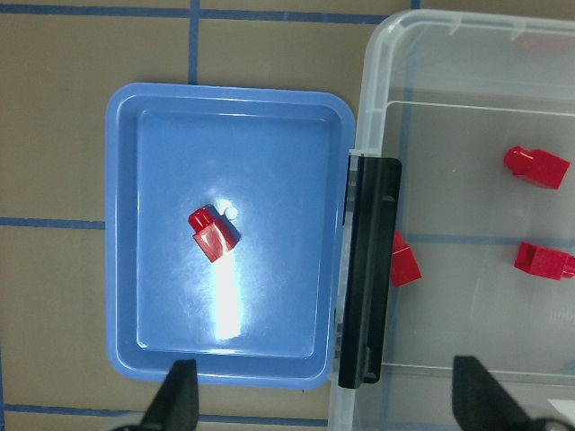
- move needed by the fingertips to reach the blue tray at [260, 154], gripper frame
Give it in cm.
= left 4.8, up 9.2, forward 32.1
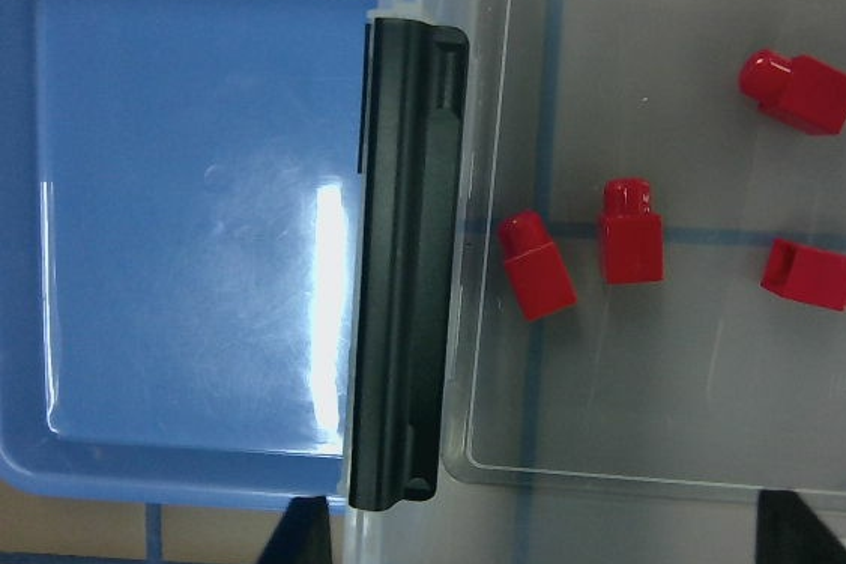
- move needed by the fingertips to reach the blue tray at [182, 72], gripper frame
Give it in cm.
= left 19.0, up 13.6, forward 26.0
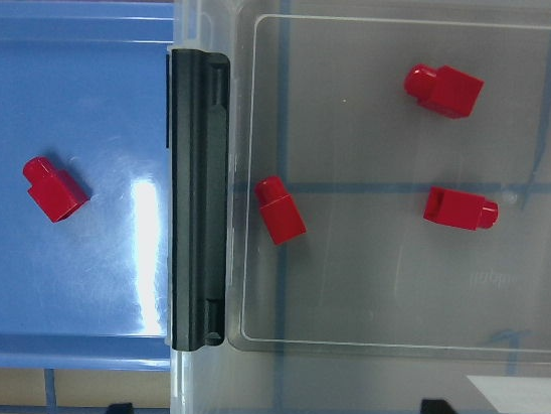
- move needed by the fingertips to reach the blue tray at [21, 81], gripper frame
Give it in cm.
= left 21.3, up 17.5, forward 28.8
